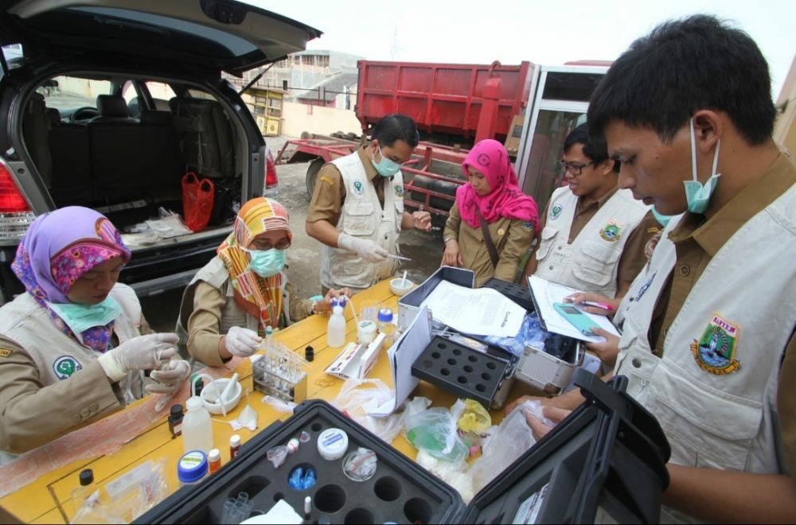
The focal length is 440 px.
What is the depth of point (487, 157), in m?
1.483
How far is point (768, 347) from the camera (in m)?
0.600
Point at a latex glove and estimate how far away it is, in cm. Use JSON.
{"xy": [138, 355], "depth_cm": 80.0}
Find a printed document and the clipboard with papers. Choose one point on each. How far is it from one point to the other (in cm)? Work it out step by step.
Printed document: pixel (475, 310), depth ≈ 105.6 cm
Clipboard with papers: pixel (556, 318), depth ≈ 93.8 cm
Offset in the image plane ≈ 15.0 cm
Depth offset = 105.6 - 93.8 = 11.8 cm
Distance = √(offset in the image plane² + depth offset²) = √(15.0² + 11.8²) = 19.1 cm
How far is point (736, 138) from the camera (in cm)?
63.5
